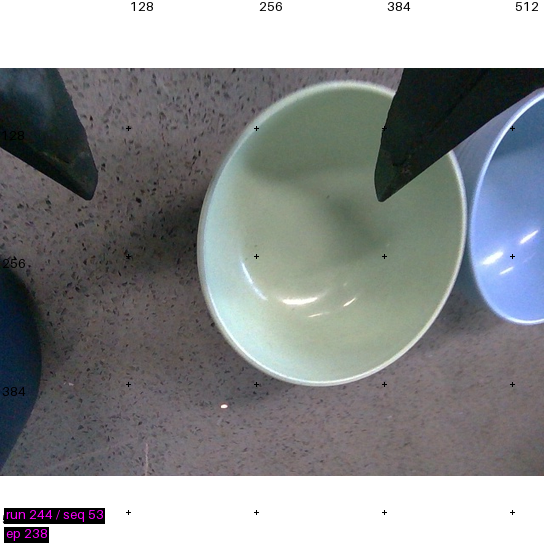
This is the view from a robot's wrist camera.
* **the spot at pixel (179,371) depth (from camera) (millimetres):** 178
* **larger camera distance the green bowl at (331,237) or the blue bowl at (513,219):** blue bowl
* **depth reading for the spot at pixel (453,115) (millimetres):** 65
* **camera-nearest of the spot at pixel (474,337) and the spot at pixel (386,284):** spot at pixel (386,284)
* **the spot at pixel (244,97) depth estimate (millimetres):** 163
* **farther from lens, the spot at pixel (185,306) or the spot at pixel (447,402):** spot at pixel (447,402)
